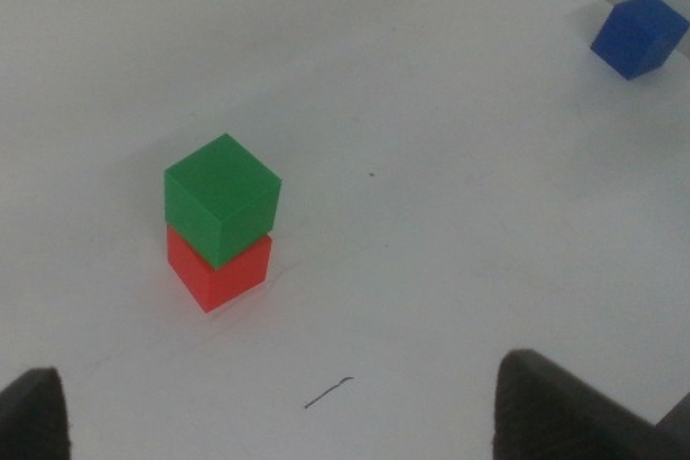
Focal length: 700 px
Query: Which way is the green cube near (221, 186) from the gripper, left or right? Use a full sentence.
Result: Aligning the TCP with the green cube near (221, 186) requires a shift to the left.
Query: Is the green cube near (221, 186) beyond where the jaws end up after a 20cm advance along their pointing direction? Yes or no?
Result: yes
